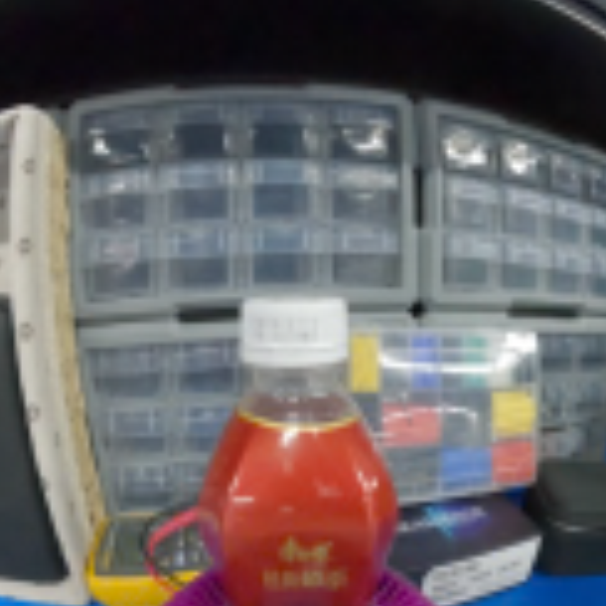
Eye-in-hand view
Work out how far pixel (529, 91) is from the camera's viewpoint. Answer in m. I'd say 0.407 m.
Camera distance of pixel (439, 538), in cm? It's 26.3 cm away.
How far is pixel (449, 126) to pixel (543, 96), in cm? They're about 18.8 cm apart.
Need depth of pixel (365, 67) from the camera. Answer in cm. The camera is 42.7 cm from pixel (365, 67).
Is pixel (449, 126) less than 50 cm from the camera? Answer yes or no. yes
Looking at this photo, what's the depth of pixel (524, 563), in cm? Approximately 25.2 cm.
